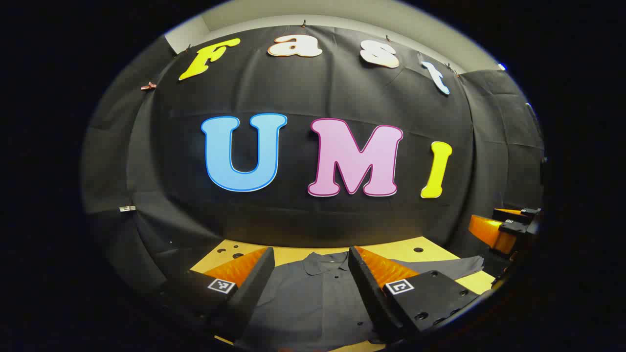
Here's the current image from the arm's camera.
what is distance of the spot at <298, 192> to the camera
=> 57.3 cm from the camera.
Point to the garment.
=> <313, 298>
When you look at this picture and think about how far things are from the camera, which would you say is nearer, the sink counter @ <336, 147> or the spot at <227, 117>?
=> This photo doesn't show any sink counter.
